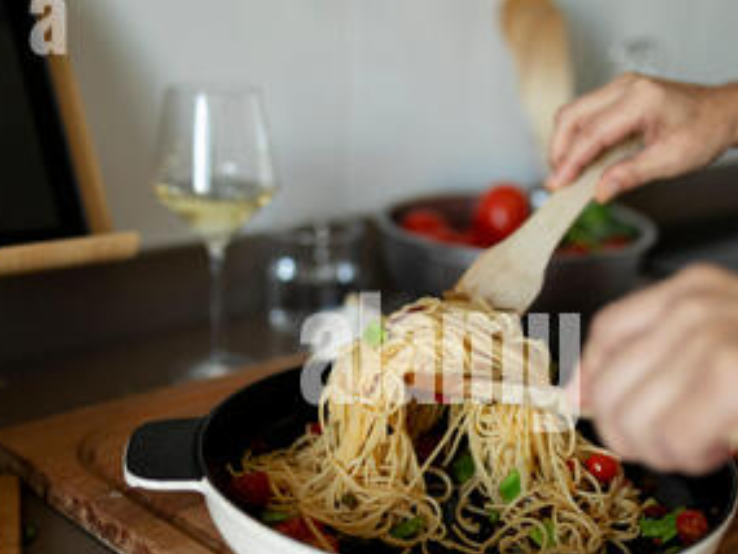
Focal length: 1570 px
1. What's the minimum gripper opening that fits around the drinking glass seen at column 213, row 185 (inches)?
3.3 inches
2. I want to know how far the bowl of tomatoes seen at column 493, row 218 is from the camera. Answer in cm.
128.0 centimetres
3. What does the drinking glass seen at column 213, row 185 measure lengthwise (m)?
0.197 metres
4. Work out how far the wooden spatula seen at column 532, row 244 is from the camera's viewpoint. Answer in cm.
96.3 centimetres
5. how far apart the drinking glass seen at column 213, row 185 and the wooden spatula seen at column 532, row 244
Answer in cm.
24.7 centimetres
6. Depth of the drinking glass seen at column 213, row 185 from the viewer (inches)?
42.5 inches
